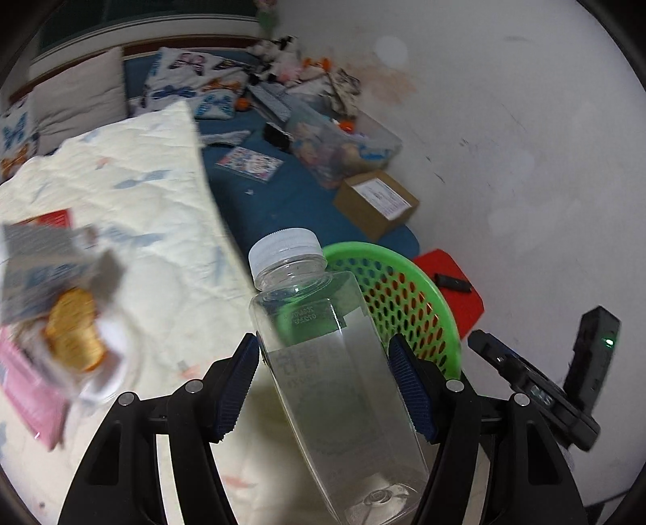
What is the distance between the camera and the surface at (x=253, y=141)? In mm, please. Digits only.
948
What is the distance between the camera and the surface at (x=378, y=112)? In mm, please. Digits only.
883
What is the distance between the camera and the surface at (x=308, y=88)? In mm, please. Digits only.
931
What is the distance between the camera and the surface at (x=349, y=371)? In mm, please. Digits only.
99
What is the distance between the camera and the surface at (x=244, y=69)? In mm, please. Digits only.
1027
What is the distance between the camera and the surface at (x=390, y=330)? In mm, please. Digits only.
450
